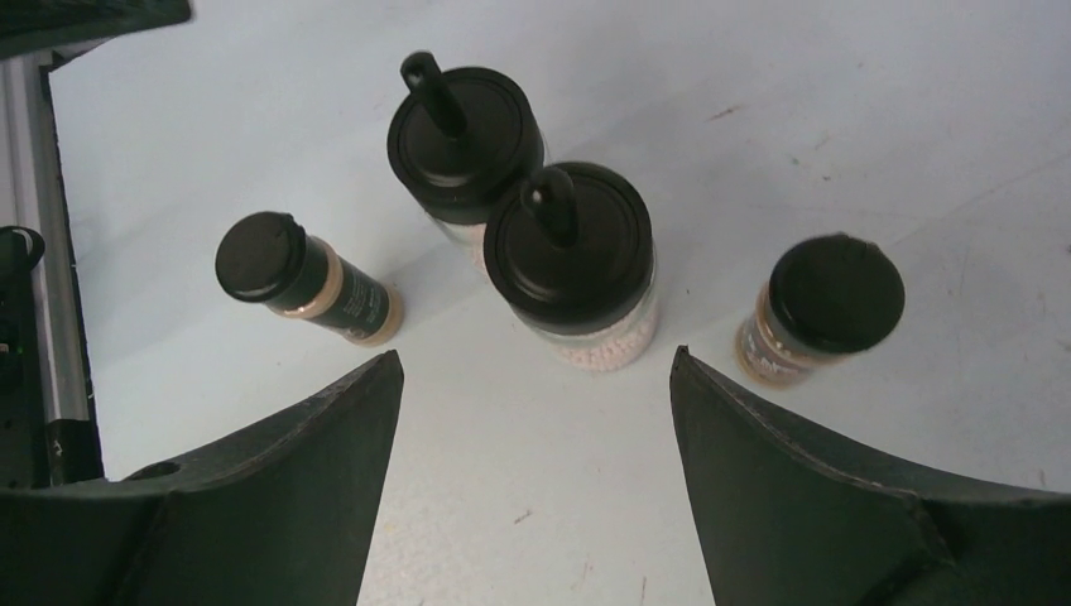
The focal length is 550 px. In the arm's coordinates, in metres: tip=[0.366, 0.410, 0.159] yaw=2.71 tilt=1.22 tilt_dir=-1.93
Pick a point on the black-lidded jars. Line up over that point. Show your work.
Black-lidded jars: pixel (572, 258)
Going straight down, the gripper lands at: (592, 419)
Offset right in the picture ≈ 0.006 m, after correcting for the viewing angle (in raw pixels, the point is left of the landing spot)
Offset up in the picture ≈ 0.044 m
Picture right, in the arm's axes = (cos(yaw), sin(yaw)) = (cos(2.71), sin(2.71)) = (-0.908, 0.418)
Picture up, in the arm's axes = (-sin(yaw), cos(yaw)) = (-0.418, -0.908)
Move = offset right * picture right + offset up * picture up = 0.006 * (-0.908, 0.418) + 0.044 * (-0.418, -0.908) = (-0.024, -0.037) m
Goal = tip + move = (0.366, 0.410) + (-0.024, -0.037) = (0.342, 0.373) m
Length of the move = sqrt((-0.024)^2 + (-0.037)^2) = 0.044 m
Lined up to begin with (within 0.02 m)? 0.044 >= 0.02, so no
